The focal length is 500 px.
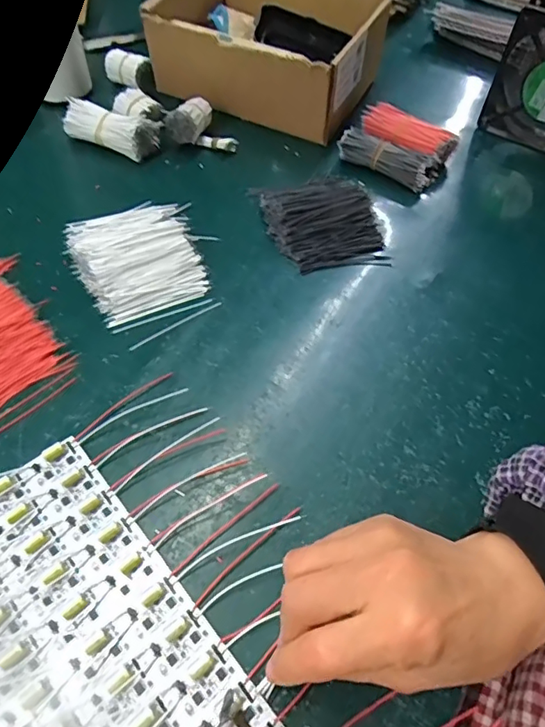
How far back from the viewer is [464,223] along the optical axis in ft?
1.564

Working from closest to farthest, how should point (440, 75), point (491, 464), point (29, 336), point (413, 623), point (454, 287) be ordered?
point (413, 623), point (491, 464), point (29, 336), point (454, 287), point (440, 75)

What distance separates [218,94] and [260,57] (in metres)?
0.074

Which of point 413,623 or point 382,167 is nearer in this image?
point 413,623

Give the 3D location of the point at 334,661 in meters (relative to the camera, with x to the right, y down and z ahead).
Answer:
(0.026, 0.126, 0.213)

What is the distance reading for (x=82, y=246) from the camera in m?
0.415

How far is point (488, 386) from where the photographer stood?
14.46 inches

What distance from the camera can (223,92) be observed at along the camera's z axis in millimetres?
522

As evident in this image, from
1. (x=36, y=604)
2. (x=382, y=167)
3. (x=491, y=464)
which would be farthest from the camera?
(x=382, y=167)

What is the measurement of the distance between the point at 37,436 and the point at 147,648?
0.501ft

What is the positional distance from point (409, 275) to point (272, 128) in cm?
23.6

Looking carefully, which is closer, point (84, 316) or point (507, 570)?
point (507, 570)

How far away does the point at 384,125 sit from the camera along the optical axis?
1.677 ft

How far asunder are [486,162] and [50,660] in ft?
1.882

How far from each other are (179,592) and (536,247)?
416mm

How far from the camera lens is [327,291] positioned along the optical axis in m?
0.416

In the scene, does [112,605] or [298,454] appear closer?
[112,605]

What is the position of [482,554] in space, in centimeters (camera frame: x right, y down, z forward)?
(10.5, 9.6, 25.1)

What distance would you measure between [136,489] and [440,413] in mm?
212

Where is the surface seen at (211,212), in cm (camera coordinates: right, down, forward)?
(-5.7, -14.0, 46.7)

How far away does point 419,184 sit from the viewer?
48.3 centimetres

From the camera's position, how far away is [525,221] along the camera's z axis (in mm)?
493

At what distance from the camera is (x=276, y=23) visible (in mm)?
535
